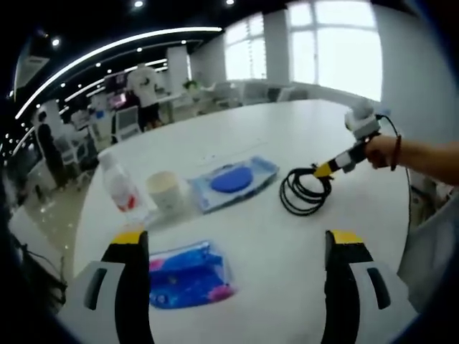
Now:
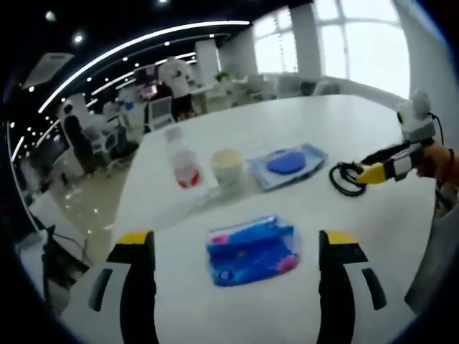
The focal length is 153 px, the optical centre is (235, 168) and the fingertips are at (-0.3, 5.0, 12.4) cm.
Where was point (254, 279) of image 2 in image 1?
[188, 305]
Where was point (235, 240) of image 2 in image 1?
[167, 266]
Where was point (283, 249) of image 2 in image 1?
[215, 278]
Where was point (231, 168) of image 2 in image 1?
[164, 191]
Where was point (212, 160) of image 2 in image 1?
[147, 185]
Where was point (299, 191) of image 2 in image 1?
[242, 211]
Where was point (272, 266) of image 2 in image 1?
[204, 294]
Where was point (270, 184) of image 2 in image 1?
[210, 205]
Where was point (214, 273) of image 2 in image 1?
[152, 296]
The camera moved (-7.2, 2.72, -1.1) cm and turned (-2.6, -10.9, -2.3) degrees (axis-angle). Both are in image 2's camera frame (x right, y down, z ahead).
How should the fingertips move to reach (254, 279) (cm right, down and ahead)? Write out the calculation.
Same point in image 1: (188, 305)
Lens distortion: too large to triangulate
Depth by eye: about 17.1 cm
Right of the camera: about 2.6 cm
Down from the camera: about 15.6 cm
From the fingertips = (right, down, depth) - fingertips = (2.6, 15.6, 17.1) - (-0.3, 5.0, 12.4) = (2.9, 10.6, 4.7) cm
If I closed now, would that point be between the fingertips? no
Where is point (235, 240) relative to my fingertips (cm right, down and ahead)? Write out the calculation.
Same point in image 1: (167, 266)
Lens distortion: too large to triangulate
Depth by eye: about 20.5 cm
Right of the camera: about 0.0 cm
Down from the camera: about 10.6 cm
From the fingertips = (right, down, depth) - fingertips = (0.0, 10.6, 20.5) - (-0.3, 5.0, 12.4) = (0.3, 5.6, 8.1) cm
If I closed now, would that point be between the fingertips? no
